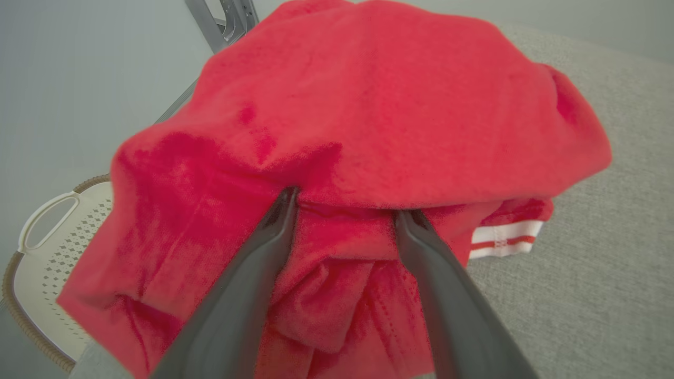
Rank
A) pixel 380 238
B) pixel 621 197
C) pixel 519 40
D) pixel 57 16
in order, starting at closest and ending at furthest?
pixel 380 238 → pixel 621 197 → pixel 519 40 → pixel 57 16

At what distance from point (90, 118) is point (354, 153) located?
0.593m

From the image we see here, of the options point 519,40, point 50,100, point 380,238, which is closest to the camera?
point 380,238

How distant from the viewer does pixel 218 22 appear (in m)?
0.605

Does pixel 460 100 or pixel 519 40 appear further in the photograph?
pixel 519 40

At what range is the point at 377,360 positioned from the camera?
0.323 ft

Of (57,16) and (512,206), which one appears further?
(57,16)

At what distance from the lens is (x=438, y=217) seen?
0.325 feet

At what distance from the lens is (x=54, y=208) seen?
401 mm

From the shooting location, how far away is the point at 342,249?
0.093 metres

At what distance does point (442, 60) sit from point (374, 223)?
0.247ft

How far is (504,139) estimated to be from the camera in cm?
10.0

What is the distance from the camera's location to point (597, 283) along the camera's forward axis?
120mm

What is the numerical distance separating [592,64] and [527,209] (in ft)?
0.564

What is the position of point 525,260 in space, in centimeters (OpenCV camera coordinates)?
(9.6, 4.0, 12.9)

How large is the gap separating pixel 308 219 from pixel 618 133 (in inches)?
8.29

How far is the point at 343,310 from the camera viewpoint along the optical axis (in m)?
0.095

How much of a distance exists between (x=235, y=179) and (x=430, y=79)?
0.090 metres

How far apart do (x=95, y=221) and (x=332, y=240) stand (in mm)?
570

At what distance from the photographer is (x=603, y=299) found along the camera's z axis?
117 mm

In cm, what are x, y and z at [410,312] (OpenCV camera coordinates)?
(2.9, 5.1, 9.9)

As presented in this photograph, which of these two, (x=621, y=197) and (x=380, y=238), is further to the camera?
(x=621, y=197)

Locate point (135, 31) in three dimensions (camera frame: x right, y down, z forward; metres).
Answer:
(-0.381, -0.285, 0.465)
